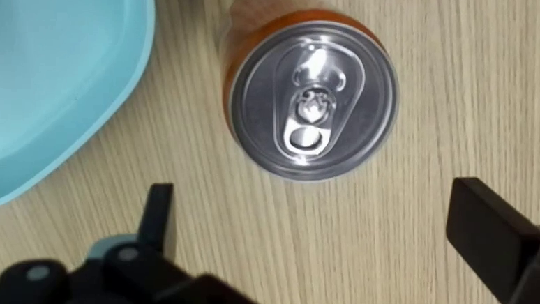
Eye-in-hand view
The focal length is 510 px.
Query: Guess how far the spot at pixel column 318, row 58 is from the lens.
1) 31.2 centimetres
2) 15.7 centimetres
Result: 2
Query: How far apart, point to point, are the spot at pixel column 121, row 268 and the spot at pixel column 318, row 58?
1) 8.7 centimetres
2) 16.0 centimetres
Result: 1
Query: Camera distance of the spot at pixel column 75, row 219?
1) 43.4 centimetres
2) 28.6 centimetres
3) 18.9 centimetres
Result: 2
Query: What is the depth value of the spot at pixel column 121, row 268?
1) 10.5 centimetres
2) 22.4 centimetres
Result: 1
Query: Distance of the spot at pixel column 286, row 43 from the lens?
1) 15.3 centimetres
2) 4.0 centimetres
3) 7.9 centimetres
4) 29.8 centimetres
Result: 1
Query: In this picture, how far from the camera is the spot at pixel column 435, row 52?
1) 27.0 centimetres
2) 53.1 centimetres
Result: 1
